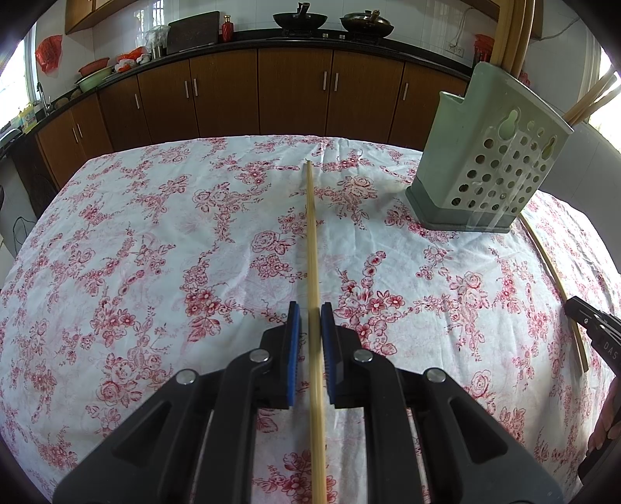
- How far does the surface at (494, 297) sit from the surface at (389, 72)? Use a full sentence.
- The direct distance between the surface at (389, 72) and the surface at (494, 297) works out to 129.1 centimeters.
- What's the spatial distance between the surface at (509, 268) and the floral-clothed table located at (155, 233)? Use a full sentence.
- The 3D distance between the surface at (509, 268) and the floral-clothed table located at (155, 233) comes to 31.0 centimeters.
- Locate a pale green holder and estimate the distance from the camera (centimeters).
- (485, 163), 13.1 centimeters
